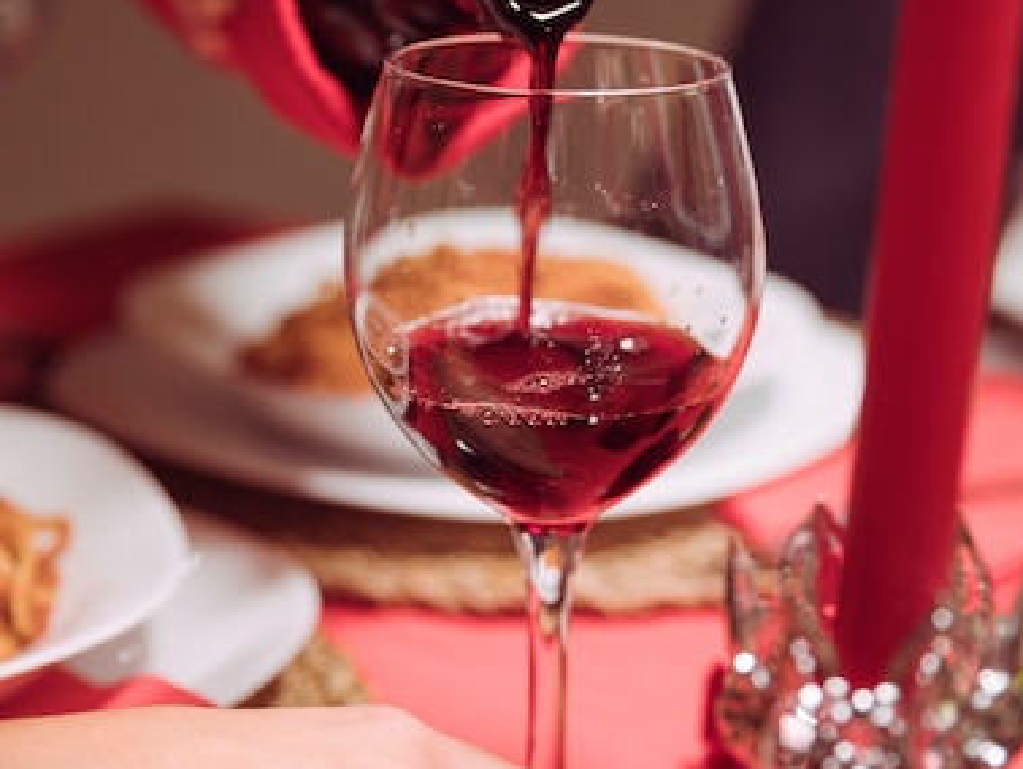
Prompt: dist the woven placemat located at [472, 551] to the wine glass located at [558, 328] (millimetres)? Format: JSON
Response: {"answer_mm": 206}

Prompt: dist the white plate located at [304, 472] to pixel [1002, 542] (millimetres)? Format: JSON
Response: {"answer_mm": 225}

Prompt: dist pixel [274, 680] to pixel [190, 616] (millimetres)? Format: JSON
Response: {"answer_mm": 40}

Prompt: Could you check if the wine glass located at [558, 328] is closer to the camera than 400 millimetres? Format: JSON
Response: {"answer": false}

